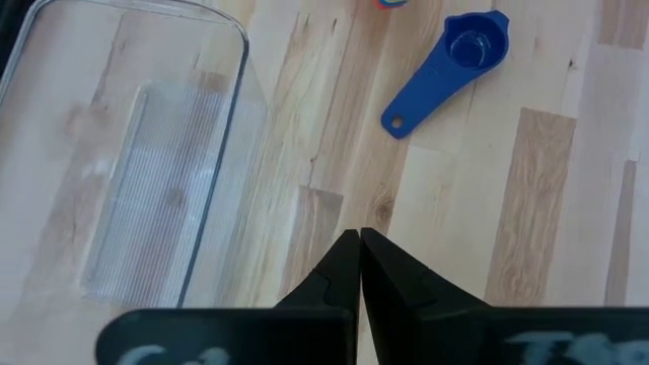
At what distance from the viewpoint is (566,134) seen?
0.278 metres

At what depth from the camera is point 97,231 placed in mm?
297

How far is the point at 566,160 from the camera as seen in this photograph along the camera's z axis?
27.4 centimetres

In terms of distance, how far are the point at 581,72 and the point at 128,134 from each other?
41.5 centimetres

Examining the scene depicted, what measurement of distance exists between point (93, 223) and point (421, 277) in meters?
0.328

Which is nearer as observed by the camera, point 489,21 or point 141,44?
point 489,21

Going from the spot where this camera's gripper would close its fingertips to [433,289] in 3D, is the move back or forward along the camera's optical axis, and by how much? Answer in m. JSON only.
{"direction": "back", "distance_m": 0.045}

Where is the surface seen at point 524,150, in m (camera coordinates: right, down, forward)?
(0.168, -0.030, 0.278)

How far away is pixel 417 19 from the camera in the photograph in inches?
11.95

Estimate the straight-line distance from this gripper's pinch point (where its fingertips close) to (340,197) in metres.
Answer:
0.176

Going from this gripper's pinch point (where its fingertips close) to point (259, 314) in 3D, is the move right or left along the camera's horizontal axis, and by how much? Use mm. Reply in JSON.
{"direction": "left", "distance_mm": 17}

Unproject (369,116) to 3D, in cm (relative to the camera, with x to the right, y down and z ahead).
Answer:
(3.8, -6.2, 29.4)

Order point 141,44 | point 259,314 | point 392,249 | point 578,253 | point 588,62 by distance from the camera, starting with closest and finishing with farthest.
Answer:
1. point 259,314
2. point 392,249
3. point 578,253
4. point 588,62
5. point 141,44

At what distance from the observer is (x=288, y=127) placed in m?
0.298

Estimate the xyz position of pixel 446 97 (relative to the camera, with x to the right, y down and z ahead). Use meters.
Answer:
(0.099, -0.073, 0.272)

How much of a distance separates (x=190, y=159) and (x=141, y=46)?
0.426 feet

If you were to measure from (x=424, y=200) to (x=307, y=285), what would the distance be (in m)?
0.229

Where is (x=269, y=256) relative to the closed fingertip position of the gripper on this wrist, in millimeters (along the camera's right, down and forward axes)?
(-60, 41, 173)

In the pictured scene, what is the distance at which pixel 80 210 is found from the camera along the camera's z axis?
0.990 ft

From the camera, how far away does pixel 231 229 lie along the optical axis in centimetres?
28.8

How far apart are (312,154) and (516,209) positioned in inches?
7.02

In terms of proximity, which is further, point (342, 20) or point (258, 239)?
point (342, 20)

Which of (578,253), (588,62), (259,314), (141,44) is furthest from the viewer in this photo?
(141,44)

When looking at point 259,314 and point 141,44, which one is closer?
point 259,314

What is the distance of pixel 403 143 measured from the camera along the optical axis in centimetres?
28.8

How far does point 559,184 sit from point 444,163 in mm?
95

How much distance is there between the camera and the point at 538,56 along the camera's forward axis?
0.289 meters
